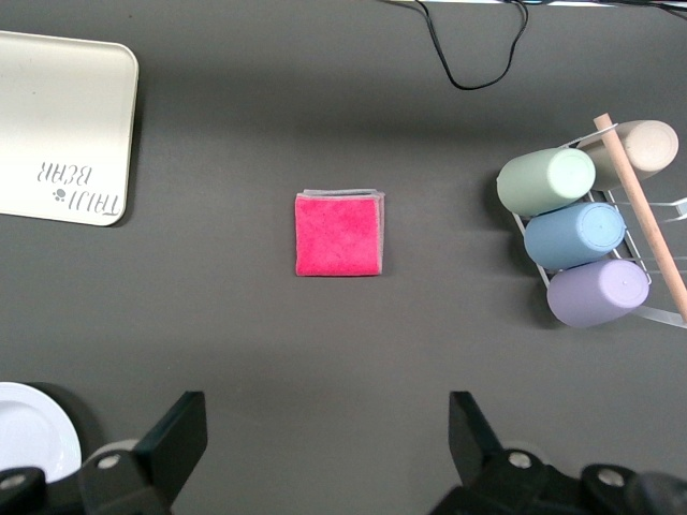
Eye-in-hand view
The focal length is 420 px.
Seen from the camera, the plate at column 31, row 430 lies at a depth of 63.3 cm.
Relative to the camera, the counter at column 428, row 128 sits at a depth of 59.0 cm.
The estimated depth of point column 467, row 449 from the camera is 12.4 cm.
